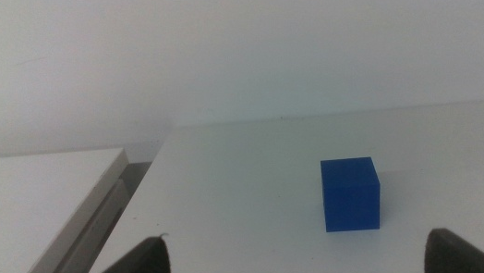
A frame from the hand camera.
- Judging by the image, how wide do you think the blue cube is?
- 5.0 cm.
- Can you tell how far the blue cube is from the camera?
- 37.3 cm.
